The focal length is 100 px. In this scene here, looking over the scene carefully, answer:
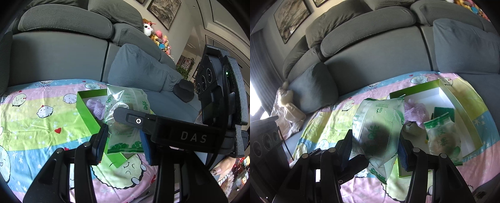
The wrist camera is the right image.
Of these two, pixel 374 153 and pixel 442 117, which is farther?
pixel 442 117

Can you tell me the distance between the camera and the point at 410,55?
53.1cm

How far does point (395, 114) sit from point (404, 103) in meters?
0.017

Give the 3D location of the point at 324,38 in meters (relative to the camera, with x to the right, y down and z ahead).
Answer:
(-0.372, -0.518, 0.520)

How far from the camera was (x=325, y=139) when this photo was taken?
0.416 m

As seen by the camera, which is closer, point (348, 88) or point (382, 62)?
point (382, 62)

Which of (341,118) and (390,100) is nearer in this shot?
(390,100)

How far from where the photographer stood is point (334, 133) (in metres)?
0.426

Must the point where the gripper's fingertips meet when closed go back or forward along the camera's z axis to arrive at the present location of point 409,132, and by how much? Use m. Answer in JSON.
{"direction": "forward", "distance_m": 0.098}

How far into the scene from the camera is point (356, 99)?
58.7 centimetres

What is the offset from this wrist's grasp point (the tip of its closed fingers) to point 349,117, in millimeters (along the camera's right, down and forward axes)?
(-122, 17, 342)

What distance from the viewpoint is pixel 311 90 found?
0.571 m

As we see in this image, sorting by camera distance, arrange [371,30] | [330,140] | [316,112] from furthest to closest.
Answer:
1. [316,112]
2. [371,30]
3. [330,140]

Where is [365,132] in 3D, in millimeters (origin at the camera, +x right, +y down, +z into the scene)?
(-9, 25, 94)

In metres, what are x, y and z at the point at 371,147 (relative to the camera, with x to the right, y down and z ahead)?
(-0.003, 0.040, 0.090)

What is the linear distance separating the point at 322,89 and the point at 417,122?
613 mm

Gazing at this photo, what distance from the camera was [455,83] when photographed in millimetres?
333

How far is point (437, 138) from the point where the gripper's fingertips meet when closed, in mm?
121

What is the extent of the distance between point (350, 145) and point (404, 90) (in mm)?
284

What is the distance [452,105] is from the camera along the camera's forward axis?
23.0 cm

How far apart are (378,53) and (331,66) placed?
15.19 inches

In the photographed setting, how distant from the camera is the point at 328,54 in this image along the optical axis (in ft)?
1.946

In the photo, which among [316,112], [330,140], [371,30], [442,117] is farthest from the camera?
[316,112]

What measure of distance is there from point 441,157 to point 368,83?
26.28 inches

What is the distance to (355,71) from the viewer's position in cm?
65.6

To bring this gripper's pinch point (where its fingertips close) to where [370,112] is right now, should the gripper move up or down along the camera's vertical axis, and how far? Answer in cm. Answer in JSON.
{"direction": "up", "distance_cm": 3.1}

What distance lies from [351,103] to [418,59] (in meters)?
0.514
